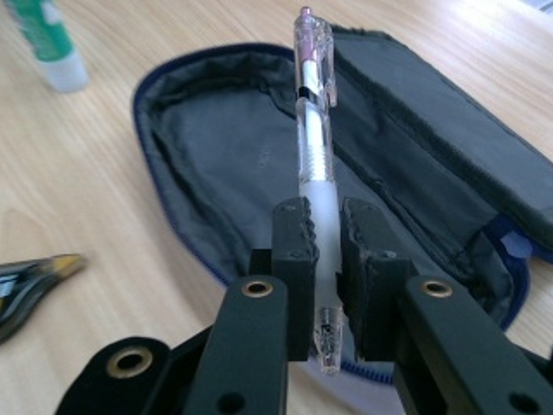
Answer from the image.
The image puts pixel [80, 315] at a depth of 18 cm.
Pixel [242, 128] sits 24 cm from the camera.
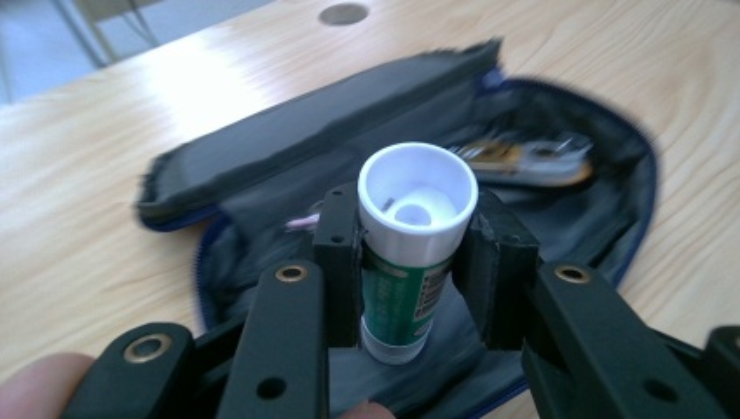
The image puts the open case at [602, 175] at a depth of 20 cm.
The glue stick at [411, 254] sits 8 cm from the camera.
